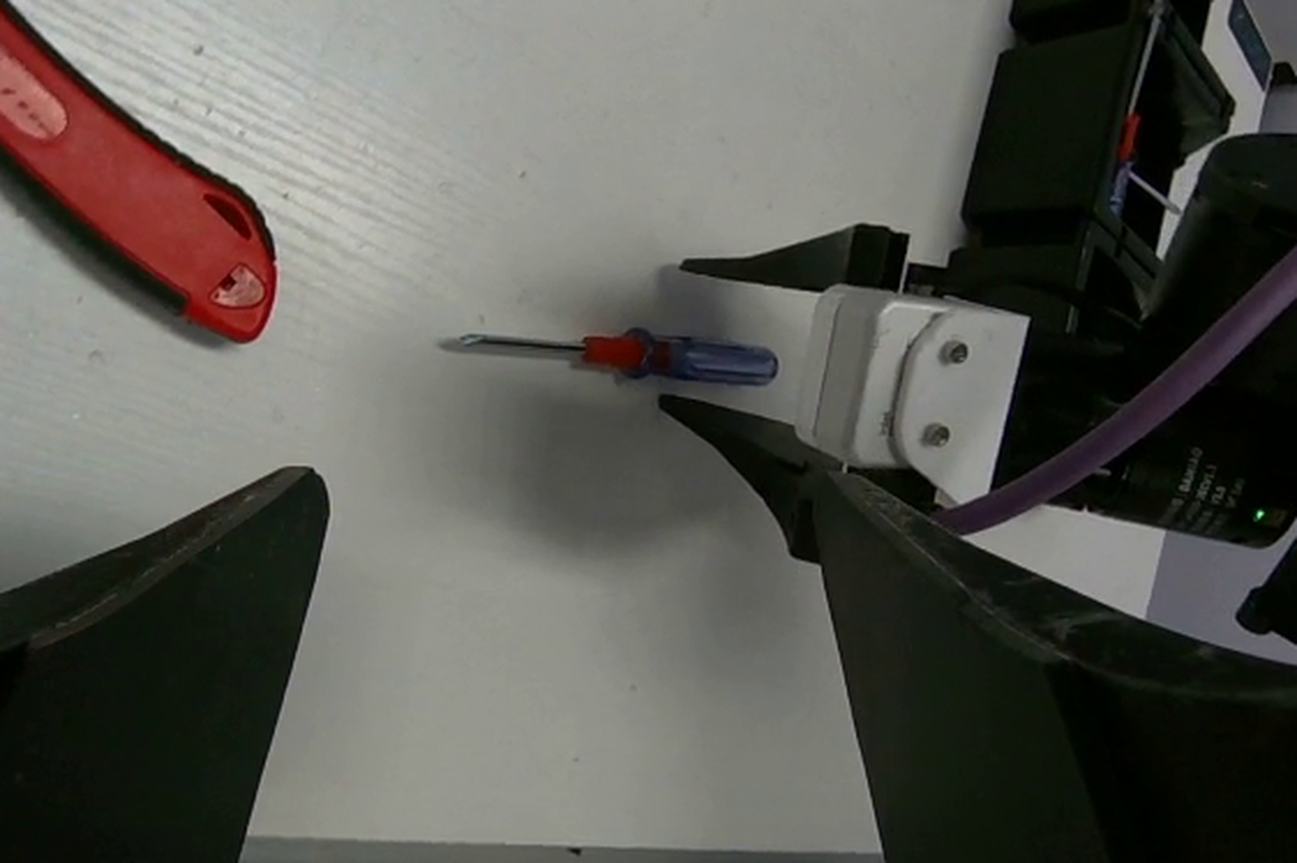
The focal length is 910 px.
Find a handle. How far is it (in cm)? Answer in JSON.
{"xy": [171, 220], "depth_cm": 24.4}
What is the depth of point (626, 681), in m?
0.388
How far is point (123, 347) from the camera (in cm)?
25.8
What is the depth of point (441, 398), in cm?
32.1
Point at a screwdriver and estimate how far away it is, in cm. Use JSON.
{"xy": [633, 354], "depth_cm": 35.3}
